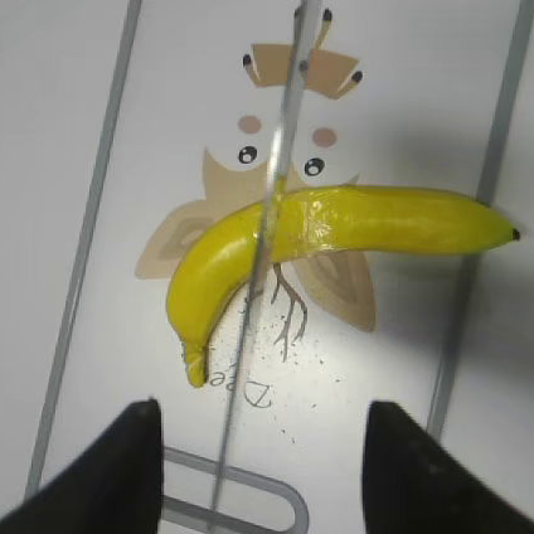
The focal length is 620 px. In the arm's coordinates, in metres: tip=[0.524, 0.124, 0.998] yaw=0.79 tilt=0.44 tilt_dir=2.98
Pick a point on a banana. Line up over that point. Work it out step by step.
Banana: pixel (345, 217)
Where the gripper would land: (362, 343)
Offset right in the picture ≈ -0.007 m
Offset up in the picture ≈ 0.065 m
Picture right, in the arm's axes = (cos(yaw), sin(yaw)) = (cos(0.79), sin(0.79)) = (0.704, 0.710)
Picture up, in the arm's axes = (-sin(yaw), cos(yaw)) = (-0.710, 0.704)
Move = offset right × picture right + offset up × picture up = -0.007 × (0.704, 0.710) + 0.065 × (-0.710, 0.704) = (-0.051, 0.041) m
Goal = tip + move = (0.524, 0.124) + (-0.051, 0.041) = (0.473, 0.165) m
Distance to move = √((-0.051)² + 0.041²) = 0.065 m
Lined up to begin with (within 0.02 m)? 0.065 ≥ 0.02, so no
